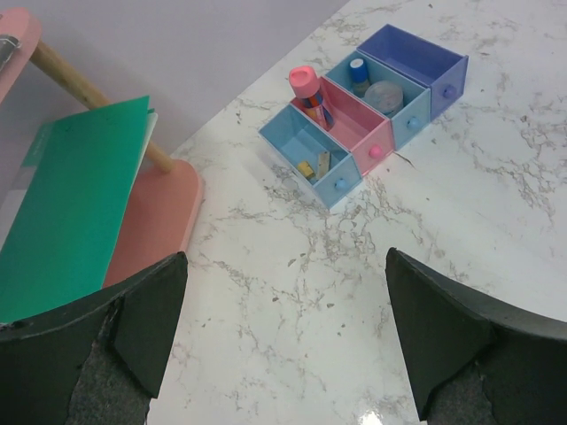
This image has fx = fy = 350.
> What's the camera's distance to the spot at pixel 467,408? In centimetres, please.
8.2
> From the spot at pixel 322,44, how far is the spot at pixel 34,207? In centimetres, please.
61.3
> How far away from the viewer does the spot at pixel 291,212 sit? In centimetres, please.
58.1
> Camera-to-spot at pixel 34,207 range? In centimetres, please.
49.1
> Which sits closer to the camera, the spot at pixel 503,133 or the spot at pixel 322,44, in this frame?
spot at pixel 503,133
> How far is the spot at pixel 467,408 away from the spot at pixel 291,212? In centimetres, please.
50.3
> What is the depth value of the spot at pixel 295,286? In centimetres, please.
52.2
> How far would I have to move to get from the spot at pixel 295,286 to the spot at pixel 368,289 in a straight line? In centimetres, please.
10.8
